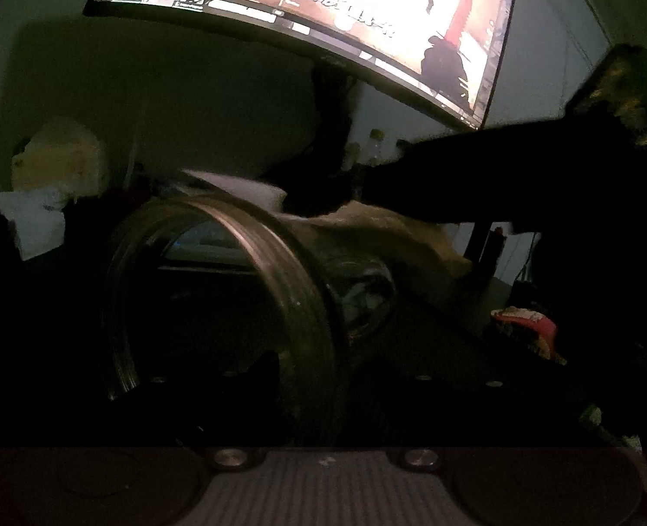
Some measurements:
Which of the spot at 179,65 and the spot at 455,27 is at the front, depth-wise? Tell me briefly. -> the spot at 455,27
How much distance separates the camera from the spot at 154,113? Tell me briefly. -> Around 18.3in.
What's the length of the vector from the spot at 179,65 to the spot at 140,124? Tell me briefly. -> roughly 4.9in
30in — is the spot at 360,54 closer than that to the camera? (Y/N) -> Y.
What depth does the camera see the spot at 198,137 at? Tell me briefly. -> Approximately 20.2in.
